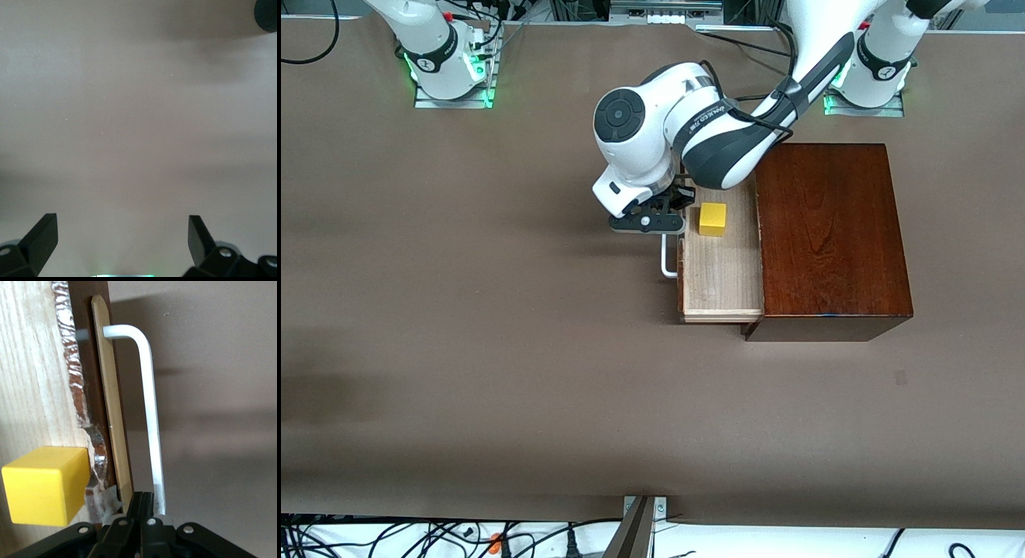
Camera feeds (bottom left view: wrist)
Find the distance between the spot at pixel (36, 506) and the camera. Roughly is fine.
7 inches
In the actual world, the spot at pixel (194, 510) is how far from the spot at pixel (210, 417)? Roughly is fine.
6 inches
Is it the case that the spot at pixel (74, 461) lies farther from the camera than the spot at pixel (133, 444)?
no
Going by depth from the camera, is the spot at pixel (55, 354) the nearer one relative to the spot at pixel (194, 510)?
yes
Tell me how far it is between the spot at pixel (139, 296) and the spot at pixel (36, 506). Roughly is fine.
10 inches
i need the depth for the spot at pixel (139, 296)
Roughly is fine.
11 inches
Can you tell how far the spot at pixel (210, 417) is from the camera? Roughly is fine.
12 inches
